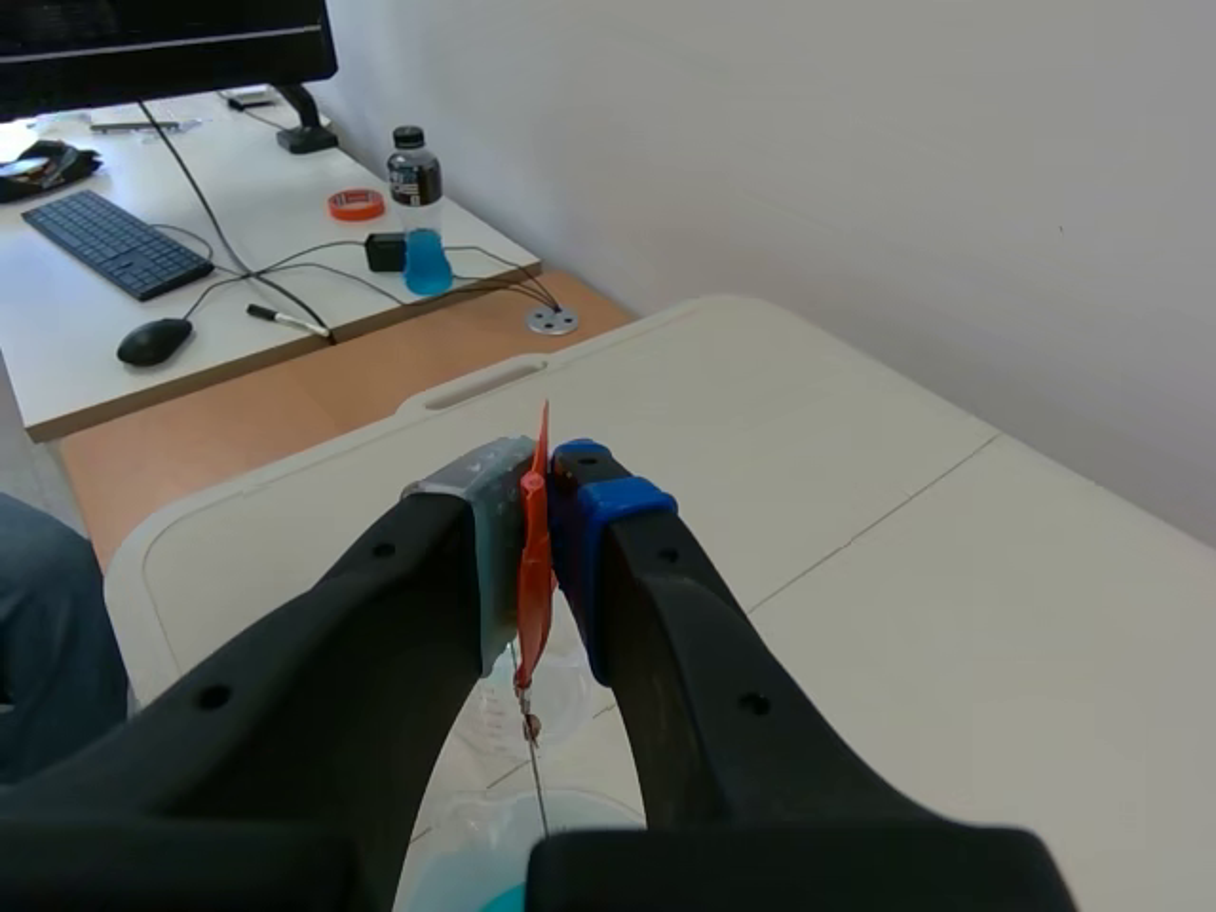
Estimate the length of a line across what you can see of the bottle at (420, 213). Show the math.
Actual size ≈ 23.1 cm
Edges: (408, 125), (432, 293)
Apparent size = √((432 − 408)² + (293 − 125)²) = 170 px
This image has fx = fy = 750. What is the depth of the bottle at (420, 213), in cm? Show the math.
Depth = focal length × actual size ÷ apparent size = 750 × 23.1 ÷ 170 = 101.9 cm
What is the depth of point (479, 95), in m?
1.170
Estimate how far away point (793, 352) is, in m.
0.612
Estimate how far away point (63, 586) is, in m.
1.017
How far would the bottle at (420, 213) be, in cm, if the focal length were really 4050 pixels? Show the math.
Depth = focal length × actual size ÷ apparent size = 4050 × 23.1 ÷ 170 = 550.3 cm
